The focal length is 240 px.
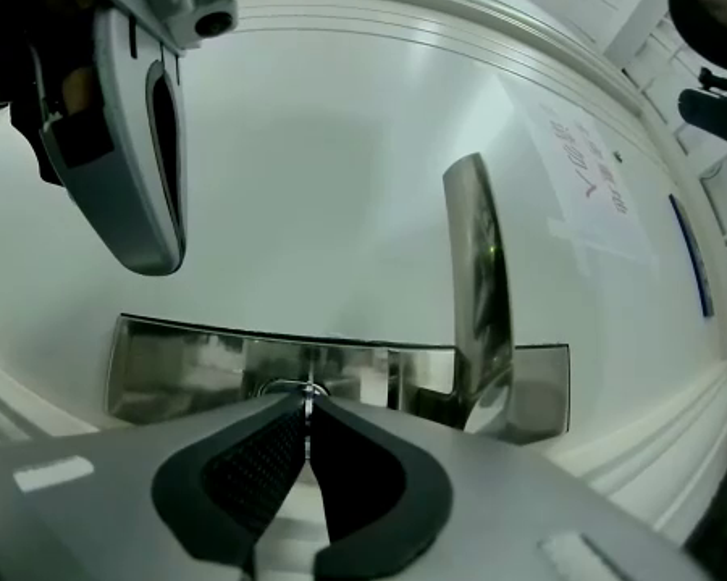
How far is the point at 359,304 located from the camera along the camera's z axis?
0.152 metres

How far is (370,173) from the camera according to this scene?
180 mm

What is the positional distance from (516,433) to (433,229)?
155mm

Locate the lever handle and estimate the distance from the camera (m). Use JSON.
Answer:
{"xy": [477, 280], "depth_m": 0.098}

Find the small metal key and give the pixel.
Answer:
(309,388)

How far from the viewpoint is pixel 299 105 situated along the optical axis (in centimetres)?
18.8

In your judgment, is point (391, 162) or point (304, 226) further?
point (391, 162)

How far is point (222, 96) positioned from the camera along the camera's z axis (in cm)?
17.6

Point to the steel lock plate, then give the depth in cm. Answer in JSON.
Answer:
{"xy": [180, 368], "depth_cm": 11.6}

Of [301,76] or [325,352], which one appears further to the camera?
[301,76]

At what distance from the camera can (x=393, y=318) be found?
0.154 metres

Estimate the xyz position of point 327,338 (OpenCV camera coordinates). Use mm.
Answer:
(-21, 29, 143)

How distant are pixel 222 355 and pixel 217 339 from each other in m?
0.010

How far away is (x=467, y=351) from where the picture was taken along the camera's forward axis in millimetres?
95

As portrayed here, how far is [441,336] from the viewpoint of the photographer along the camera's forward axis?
0.516ft

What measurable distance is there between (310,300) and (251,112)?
189mm

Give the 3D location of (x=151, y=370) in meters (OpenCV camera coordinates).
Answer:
(-0.127, 0.052, 0.111)

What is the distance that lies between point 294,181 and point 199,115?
135 mm

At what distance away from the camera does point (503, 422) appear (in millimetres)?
88

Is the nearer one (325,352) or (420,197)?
(325,352)
